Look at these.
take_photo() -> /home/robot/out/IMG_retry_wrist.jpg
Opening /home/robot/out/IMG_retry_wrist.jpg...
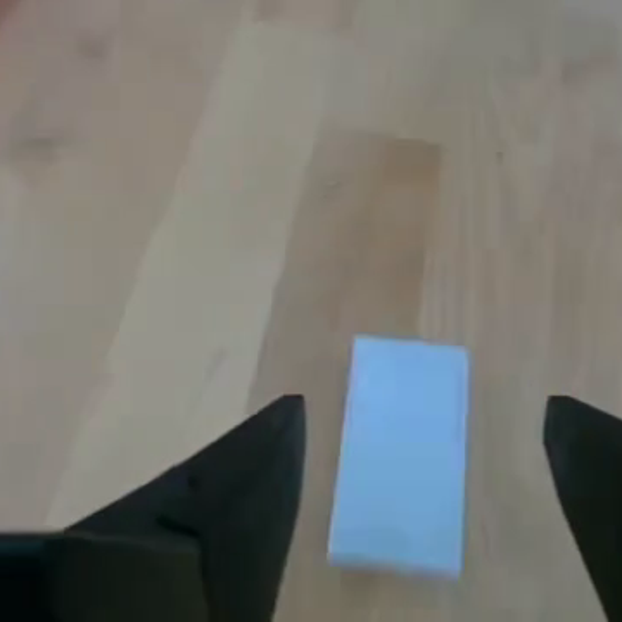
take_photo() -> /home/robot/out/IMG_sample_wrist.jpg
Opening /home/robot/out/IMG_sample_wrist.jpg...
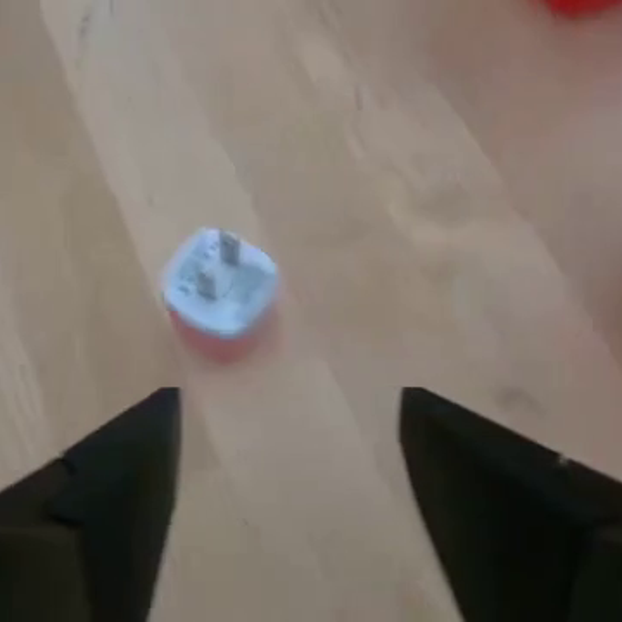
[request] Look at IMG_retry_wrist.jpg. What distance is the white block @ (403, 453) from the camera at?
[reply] 0.147 m
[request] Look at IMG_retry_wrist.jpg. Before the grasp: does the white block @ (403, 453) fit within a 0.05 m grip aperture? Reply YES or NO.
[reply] YES
